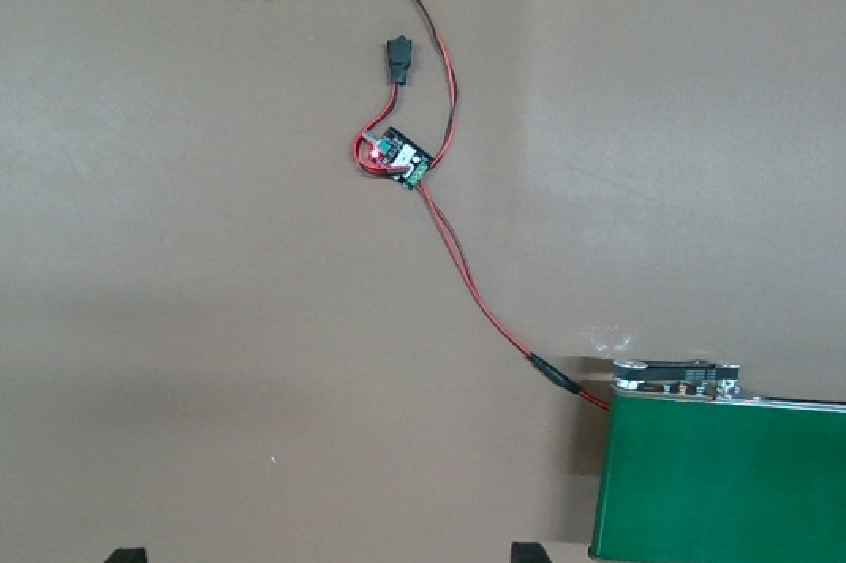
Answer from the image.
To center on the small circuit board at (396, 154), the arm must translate right.
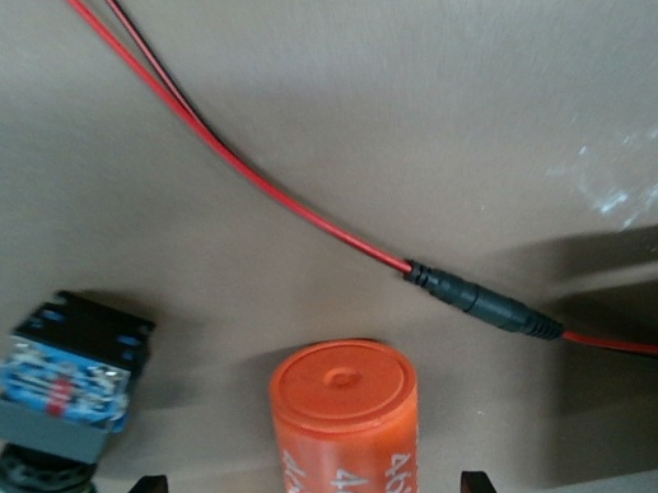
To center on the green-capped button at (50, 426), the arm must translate left.
